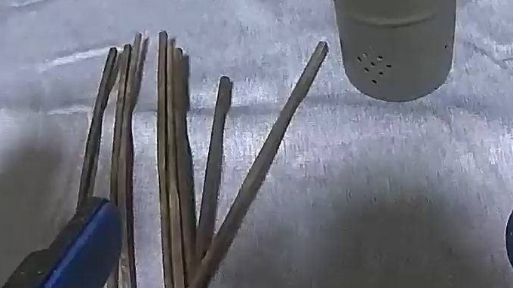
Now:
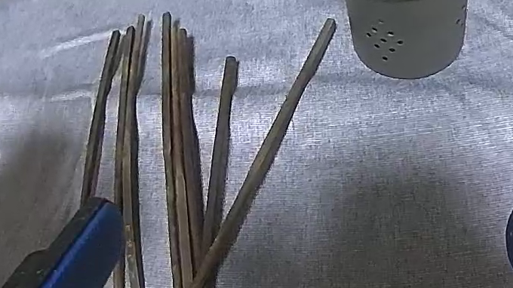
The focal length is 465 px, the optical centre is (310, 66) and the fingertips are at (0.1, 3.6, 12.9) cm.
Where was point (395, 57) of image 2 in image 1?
[384, 80]
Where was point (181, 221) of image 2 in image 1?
[174, 235]
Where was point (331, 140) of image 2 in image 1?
[321, 160]
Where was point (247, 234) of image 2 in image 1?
[237, 248]
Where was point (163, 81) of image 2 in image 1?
[158, 99]
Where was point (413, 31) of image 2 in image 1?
[401, 55]
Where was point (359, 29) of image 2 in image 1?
[350, 53]
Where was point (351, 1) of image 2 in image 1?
[343, 26]
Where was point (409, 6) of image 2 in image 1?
[398, 32]
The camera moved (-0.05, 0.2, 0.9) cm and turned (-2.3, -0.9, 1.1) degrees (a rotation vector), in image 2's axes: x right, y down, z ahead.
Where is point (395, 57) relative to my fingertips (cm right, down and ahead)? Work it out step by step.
Match in image 1: (384, 80)
Lens distortion: small
With the camera's turn undone = (384, 80) rotated by (2.3, 0.9, -1.1) degrees = (392, 60)
Disparity in x = 392 - 395 = -3 px, too small to triangulate
Depth ~ 27.2 cm
Right of the camera = (x - centre x) * depth / focal length = (395 - 310) * 27.2 / 465 = 5.0 cm
Down from the camera = (y - centre y) * depth / focal length = (57 - 66) * 27.2 / 465 = -0.5 cm
Offset = (right, down, depth) - fingertips = (5.0, -0.5, 27.2) - (0.1, 3.6, 12.9) = (4.9, -4.1, 14.3) cm
Between the fingers? no
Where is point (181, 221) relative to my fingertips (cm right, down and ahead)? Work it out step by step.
Match in image 1: (174, 235)
Lens distortion: too large to triangulate
Depth ~ 24.2 cm
Right of the camera ~ -7.2 cm
Down from the camera ~ 8.7 cm
Offset = (right, down, depth) - fingertips = (-7.2, 8.7, 24.2) - (0.1, 3.6, 12.9) = (-7.3, 5.1, 11.3) cm
Between the fingers? no
